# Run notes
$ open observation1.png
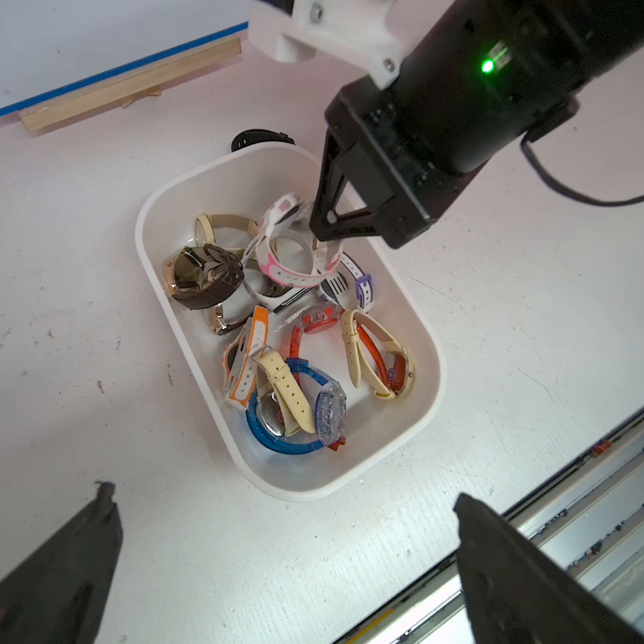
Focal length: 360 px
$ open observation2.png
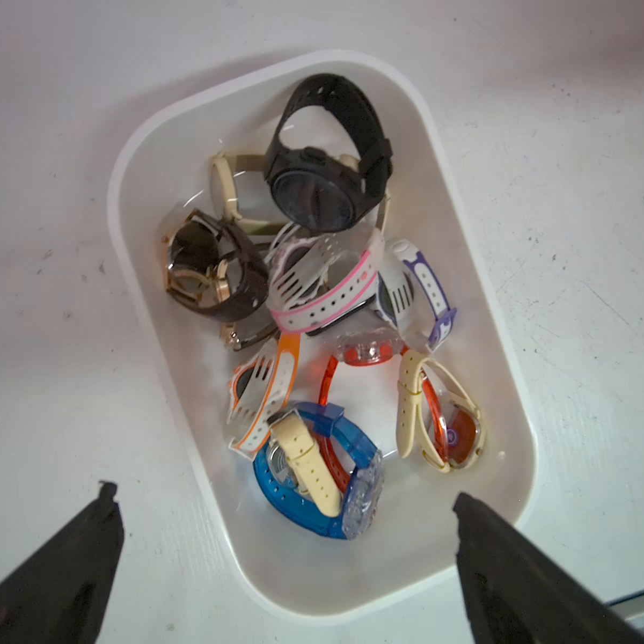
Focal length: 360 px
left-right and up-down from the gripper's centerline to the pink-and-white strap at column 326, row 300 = 0.021 m to the right, 0.015 m up
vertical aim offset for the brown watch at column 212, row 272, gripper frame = 0.017 m up
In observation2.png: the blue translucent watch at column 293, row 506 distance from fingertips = 0.126 m
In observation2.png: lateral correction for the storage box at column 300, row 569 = right
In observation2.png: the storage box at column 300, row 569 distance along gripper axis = 0.056 m
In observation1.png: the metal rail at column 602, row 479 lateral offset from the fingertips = 0.266 m to the right
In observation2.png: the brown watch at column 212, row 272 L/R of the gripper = left
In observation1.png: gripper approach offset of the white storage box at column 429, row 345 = 0.162 m
